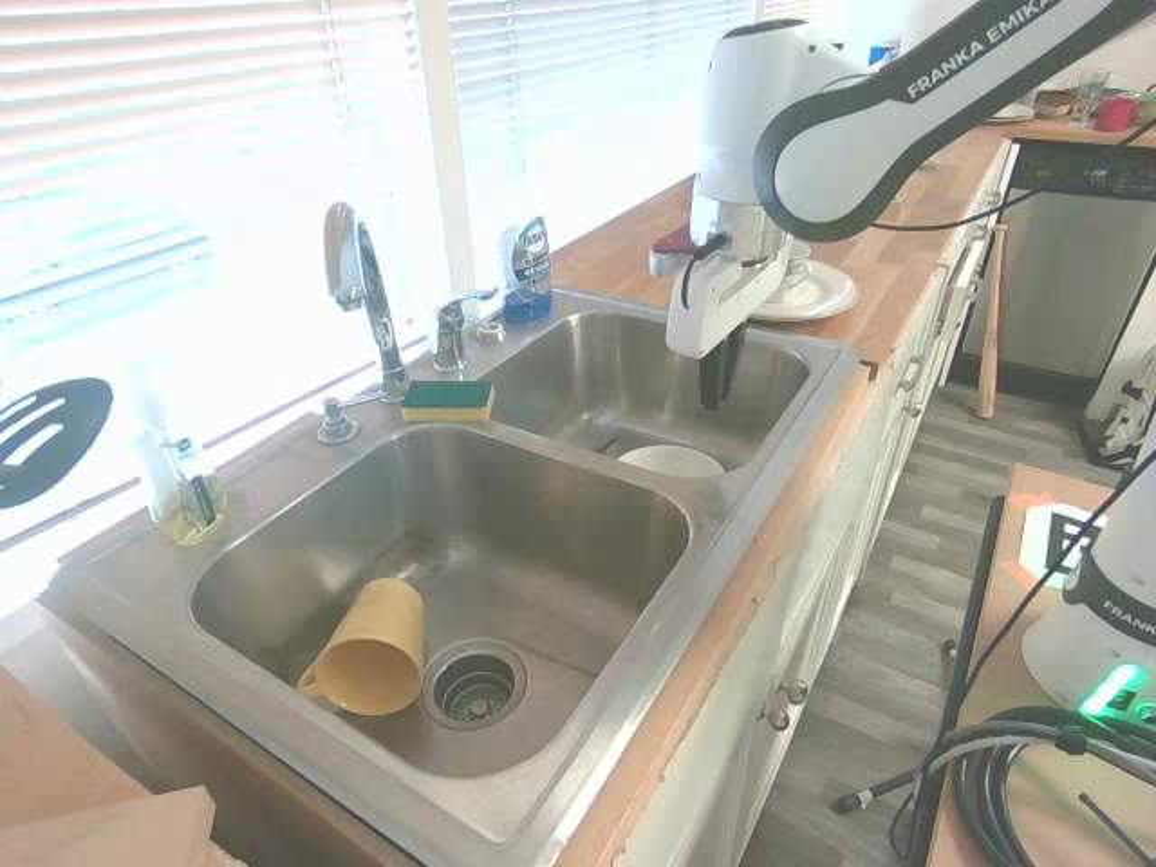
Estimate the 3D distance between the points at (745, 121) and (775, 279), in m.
0.21
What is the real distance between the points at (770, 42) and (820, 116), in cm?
11.1
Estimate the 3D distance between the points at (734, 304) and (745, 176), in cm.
11.8
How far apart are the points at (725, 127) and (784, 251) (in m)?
0.19
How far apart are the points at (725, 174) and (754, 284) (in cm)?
12.8
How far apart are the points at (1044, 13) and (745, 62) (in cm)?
20.3
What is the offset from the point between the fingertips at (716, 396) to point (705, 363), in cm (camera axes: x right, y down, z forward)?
-2.1, -3.0, -5.0
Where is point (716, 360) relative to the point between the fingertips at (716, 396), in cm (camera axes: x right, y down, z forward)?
-1.2, -3.2, -6.1
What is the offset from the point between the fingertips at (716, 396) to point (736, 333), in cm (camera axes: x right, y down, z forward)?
1.4, -6.3, -3.4
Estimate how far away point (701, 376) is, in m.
0.72
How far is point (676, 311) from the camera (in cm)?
62.2
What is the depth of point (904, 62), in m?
0.45
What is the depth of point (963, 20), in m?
0.43
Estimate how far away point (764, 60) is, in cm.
54.4
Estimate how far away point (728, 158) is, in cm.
58.8
